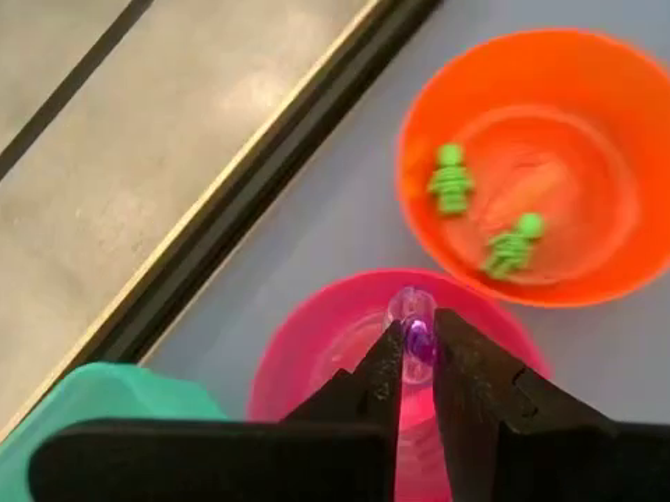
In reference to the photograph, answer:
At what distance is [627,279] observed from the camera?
0.166 m

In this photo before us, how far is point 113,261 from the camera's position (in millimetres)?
1245

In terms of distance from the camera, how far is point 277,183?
0.244m

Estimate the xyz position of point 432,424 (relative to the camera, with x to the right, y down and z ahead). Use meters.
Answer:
(0.044, 0.079, 0.203)

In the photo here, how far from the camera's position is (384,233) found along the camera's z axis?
9.06 inches

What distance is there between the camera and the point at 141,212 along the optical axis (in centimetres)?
125.8

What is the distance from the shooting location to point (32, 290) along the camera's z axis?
1286 mm

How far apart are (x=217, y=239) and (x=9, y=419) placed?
1.333 meters

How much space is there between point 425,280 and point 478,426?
0.114 meters

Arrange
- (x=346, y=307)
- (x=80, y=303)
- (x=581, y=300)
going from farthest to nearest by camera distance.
(x=80, y=303), (x=346, y=307), (x=581, y=300)

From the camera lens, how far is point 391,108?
0.802ft

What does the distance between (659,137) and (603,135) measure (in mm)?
29

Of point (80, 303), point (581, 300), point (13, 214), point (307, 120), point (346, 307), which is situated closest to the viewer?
point (581, 300)

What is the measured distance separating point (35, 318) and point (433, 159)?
137.6 cm

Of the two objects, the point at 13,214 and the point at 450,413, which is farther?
the point at 13,214

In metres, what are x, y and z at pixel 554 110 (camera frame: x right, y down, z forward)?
(0.108, -0.069, 0.217)

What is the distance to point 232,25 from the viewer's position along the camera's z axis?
1.333 meters

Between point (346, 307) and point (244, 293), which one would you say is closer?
point (346, 307)

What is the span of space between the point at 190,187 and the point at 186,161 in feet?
0.266

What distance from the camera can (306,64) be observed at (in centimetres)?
124.4

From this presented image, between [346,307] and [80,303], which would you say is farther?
[80,303]

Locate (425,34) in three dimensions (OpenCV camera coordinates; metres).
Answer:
(0.050, -0.121, 0.250)

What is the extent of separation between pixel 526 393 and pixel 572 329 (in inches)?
6.18
